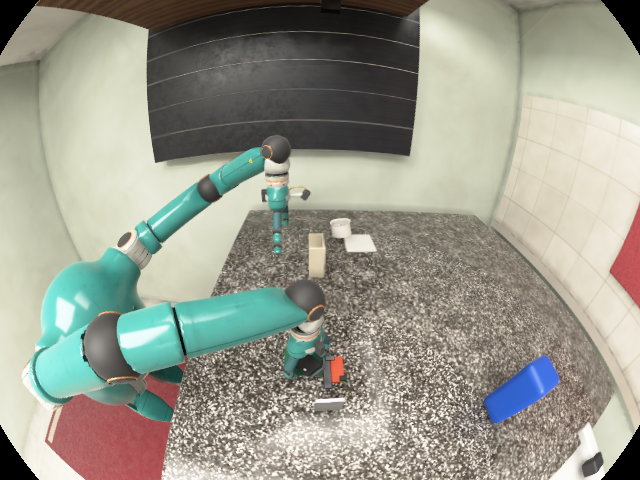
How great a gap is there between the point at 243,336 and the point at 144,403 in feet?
2.562

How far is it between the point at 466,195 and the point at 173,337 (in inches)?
65.16

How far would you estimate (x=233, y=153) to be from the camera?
1.085 m

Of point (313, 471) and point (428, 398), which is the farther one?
point (428, 398)

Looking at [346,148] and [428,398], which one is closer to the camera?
[428,398]

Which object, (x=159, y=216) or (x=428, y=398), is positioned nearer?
(x=428, y=398)

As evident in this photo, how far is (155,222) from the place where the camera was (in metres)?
0.529

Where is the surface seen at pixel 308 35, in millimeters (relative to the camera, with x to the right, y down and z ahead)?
(-52, -920, 702)

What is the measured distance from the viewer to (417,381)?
1.468ft

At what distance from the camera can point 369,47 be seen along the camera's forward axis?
740mm

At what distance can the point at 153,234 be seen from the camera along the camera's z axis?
529 millimetres

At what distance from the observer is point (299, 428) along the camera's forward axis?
35.8cm

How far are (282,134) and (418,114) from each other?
0.745m

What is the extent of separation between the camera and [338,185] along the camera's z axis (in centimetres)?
122.7

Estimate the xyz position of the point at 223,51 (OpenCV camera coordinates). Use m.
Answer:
(-0.449, -0.877, 0.704)

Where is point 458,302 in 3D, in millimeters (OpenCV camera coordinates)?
(496, 224, 670)

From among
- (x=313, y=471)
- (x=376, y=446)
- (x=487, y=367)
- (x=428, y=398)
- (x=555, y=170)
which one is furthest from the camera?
(x=555, y=170)

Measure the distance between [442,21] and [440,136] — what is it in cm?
73.9

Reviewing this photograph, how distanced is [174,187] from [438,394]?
1.579 meters

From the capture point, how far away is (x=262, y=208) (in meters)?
1.277

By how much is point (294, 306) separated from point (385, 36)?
117.4cm

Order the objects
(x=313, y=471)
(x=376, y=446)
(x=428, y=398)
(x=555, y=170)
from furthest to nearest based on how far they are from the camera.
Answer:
(x=555, y=170), (x=428, y=398), (x=376, y=446), (x=313, y=471)

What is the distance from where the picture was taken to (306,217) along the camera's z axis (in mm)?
1171
